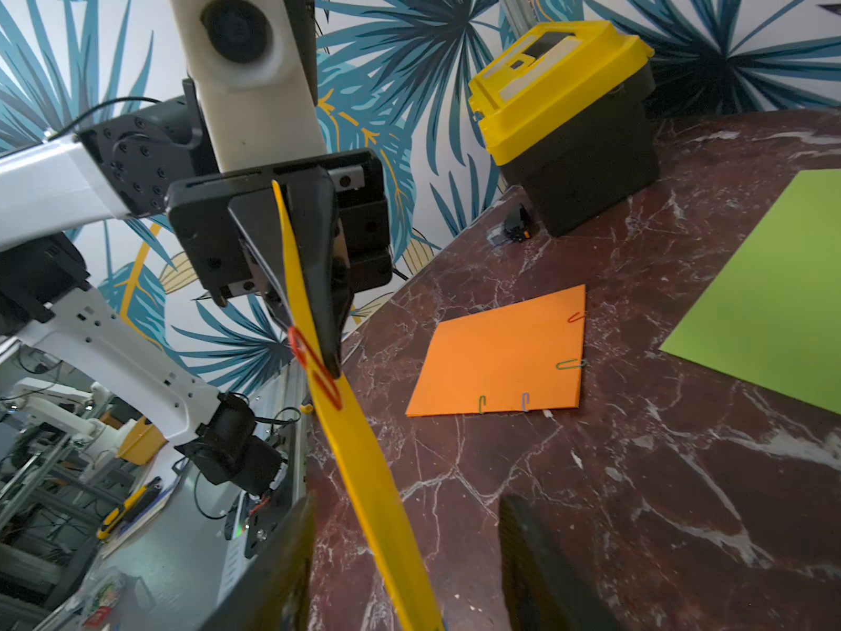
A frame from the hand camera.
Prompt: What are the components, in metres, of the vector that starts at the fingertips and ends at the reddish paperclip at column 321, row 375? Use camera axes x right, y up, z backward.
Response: -0.024, 0.034, -0.003

